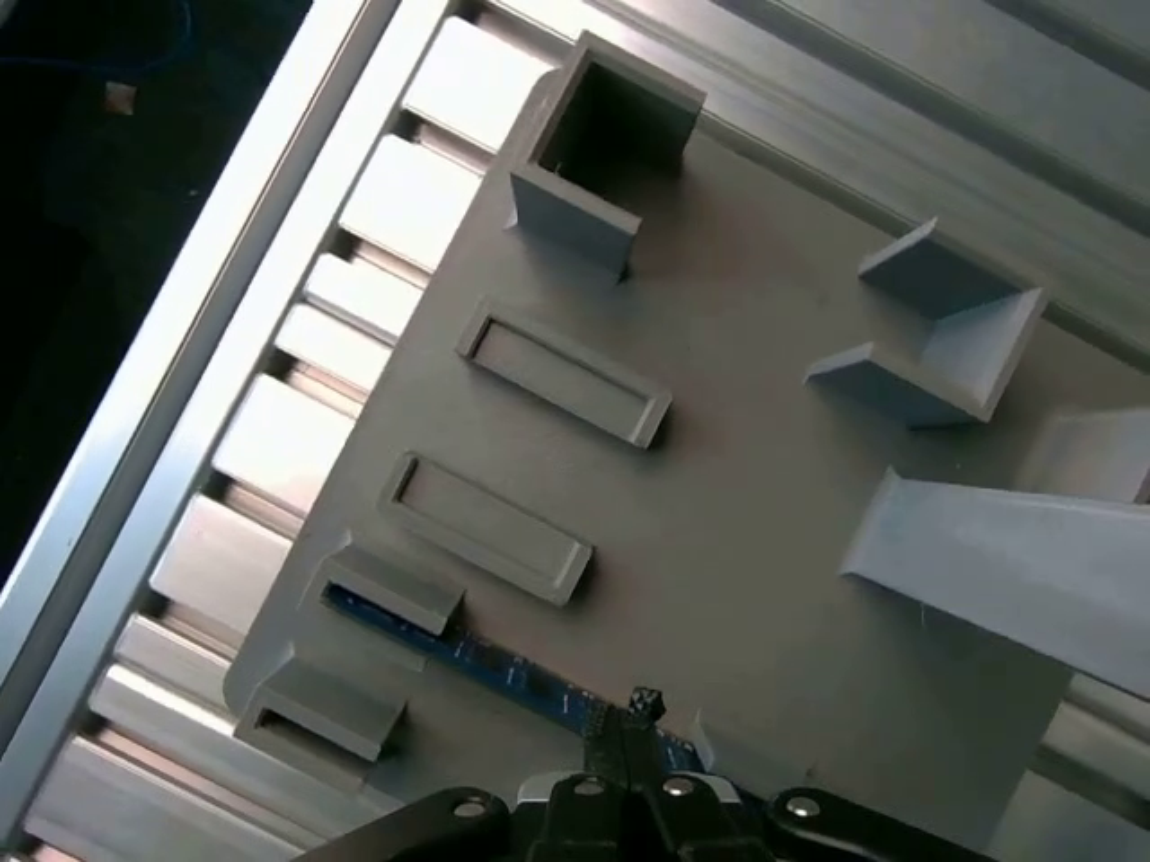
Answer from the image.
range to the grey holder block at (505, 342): 19.1 cm.
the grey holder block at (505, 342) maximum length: 5.7 cm.
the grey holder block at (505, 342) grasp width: 1.7 cm.
